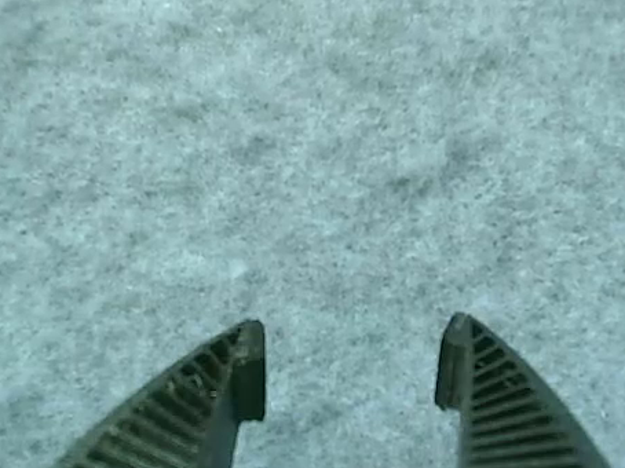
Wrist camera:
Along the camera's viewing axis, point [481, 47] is 16.5 centimeters out.
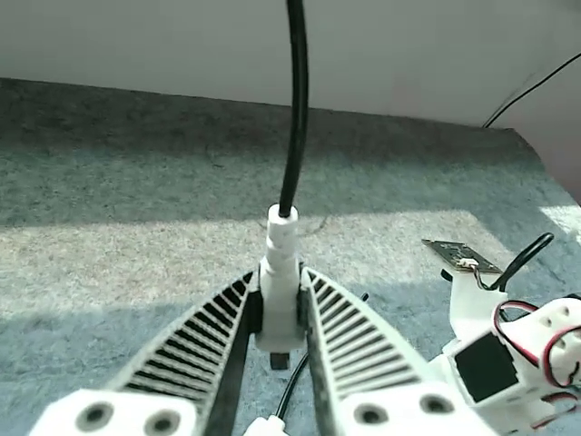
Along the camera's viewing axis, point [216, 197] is 38.8 centimeters out.
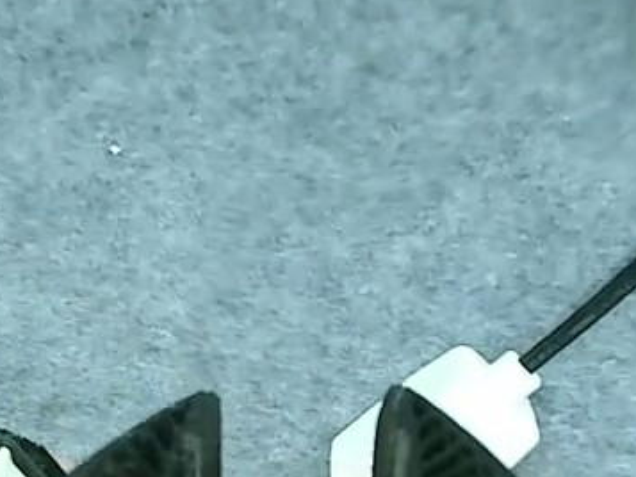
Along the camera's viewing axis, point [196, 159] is 18.8 centimeters out.
